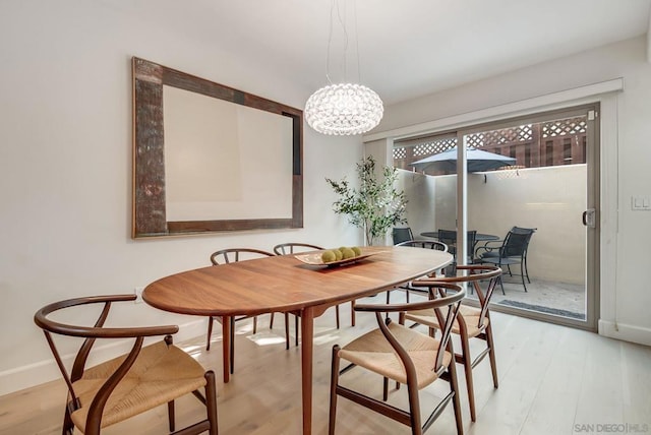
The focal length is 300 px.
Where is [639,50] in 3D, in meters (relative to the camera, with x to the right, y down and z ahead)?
(2.53, -1.35, 2.45)

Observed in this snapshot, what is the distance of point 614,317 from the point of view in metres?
2.54

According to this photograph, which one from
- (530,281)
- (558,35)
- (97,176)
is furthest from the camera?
(530,281)

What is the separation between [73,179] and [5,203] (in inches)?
14.0

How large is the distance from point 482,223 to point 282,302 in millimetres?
3011

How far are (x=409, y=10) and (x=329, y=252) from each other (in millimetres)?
1838

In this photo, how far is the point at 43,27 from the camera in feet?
6.23

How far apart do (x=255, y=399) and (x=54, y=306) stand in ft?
3.67

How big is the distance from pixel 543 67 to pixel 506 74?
1.04 feet

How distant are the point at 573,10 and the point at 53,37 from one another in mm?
3546

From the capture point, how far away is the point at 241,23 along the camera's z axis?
2375 mm

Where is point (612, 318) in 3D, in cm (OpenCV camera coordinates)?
(242, 85, 255)

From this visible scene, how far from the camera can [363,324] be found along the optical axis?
281 cm

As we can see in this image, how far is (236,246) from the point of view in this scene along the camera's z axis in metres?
2.91

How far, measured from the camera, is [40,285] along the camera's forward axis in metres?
1.90

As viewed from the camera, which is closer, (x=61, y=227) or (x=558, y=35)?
(x=61, y=227)

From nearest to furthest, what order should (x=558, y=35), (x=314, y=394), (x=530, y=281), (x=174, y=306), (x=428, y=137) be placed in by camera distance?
(x=174, y=306), (x=314, y=394), (x=558, y=35), (x=530, y=281), (x=428, y=137)

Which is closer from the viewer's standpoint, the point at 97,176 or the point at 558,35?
the point at 97,176

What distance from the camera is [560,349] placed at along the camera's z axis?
7.70 feet

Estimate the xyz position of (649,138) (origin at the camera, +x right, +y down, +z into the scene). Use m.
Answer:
(2.56, -0.62, 2.39)

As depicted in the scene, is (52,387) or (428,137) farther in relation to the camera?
(428,137)

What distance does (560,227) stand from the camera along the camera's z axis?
294cm

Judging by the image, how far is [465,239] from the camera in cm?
354
